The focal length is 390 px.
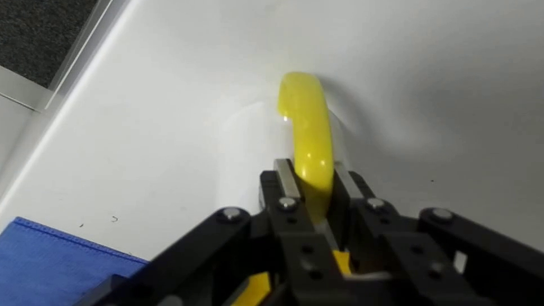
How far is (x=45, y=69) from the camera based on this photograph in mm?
1199

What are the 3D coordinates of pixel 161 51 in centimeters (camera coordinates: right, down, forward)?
(-5.7, -5.2, 19.2)

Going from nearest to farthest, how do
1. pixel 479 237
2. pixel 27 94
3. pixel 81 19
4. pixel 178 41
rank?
pixel 479 237 < pixel 178 41 < pixel 81 19 < pixel 27 94

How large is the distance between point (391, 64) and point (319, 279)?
153mm

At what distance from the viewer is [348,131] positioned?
9.72 inches

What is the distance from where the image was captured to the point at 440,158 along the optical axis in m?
0.273

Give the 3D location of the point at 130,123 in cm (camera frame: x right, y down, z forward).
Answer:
(-8.6, -1.8, 22.7)

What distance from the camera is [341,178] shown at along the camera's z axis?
15.1 cm

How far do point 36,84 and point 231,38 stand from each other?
51.79 inches

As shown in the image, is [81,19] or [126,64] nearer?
[126,64]

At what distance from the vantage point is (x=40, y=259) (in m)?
0.338

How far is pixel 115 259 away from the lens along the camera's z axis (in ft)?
1.132

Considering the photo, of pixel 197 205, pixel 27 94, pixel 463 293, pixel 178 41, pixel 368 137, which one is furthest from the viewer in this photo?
pixel 27 94

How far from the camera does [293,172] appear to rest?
0.158 metres

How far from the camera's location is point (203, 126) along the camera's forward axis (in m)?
0.233

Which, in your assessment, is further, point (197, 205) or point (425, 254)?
point (197, 205)

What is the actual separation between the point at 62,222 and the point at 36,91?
114.6cm

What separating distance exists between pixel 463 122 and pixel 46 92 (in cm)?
135.2

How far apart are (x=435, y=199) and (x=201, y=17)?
8.87 inches

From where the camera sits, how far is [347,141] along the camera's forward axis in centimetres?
25.3

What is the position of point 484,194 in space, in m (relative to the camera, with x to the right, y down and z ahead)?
(0.156, 0.030, 0.306)

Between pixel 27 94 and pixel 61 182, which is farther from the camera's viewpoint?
pixel 27 94

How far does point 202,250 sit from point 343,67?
141 mm
